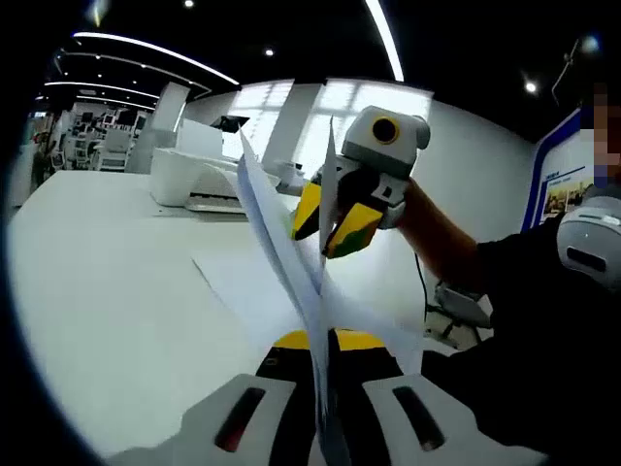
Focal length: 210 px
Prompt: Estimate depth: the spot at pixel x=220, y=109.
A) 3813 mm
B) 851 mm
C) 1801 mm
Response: A)

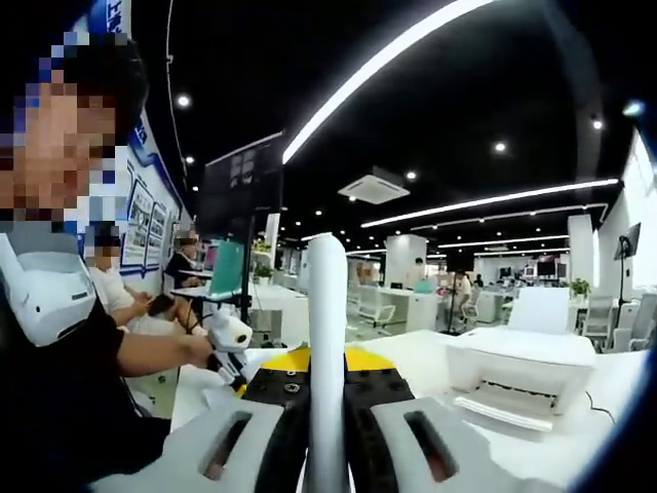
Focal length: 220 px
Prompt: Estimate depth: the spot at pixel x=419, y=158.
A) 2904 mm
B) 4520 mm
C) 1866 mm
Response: A)

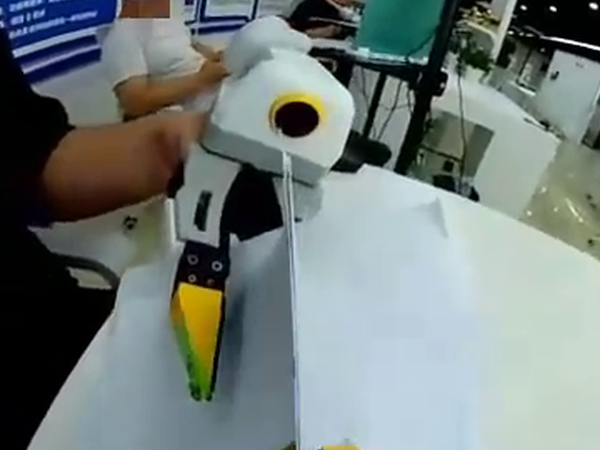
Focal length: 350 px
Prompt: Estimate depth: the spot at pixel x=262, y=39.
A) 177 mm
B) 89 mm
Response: A)

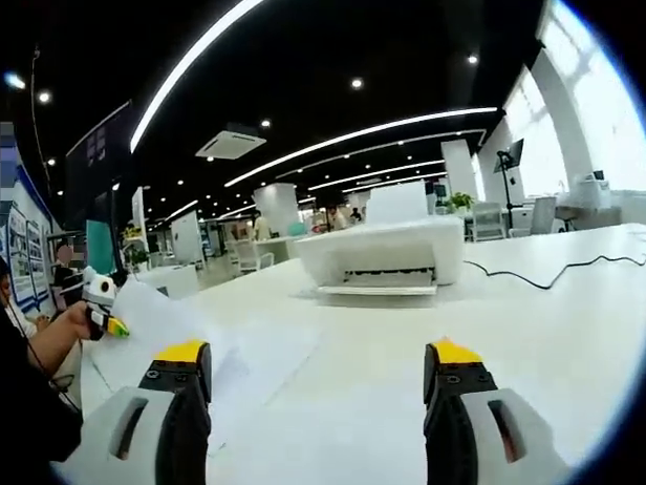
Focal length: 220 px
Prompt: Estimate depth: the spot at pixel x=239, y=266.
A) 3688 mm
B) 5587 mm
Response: A)

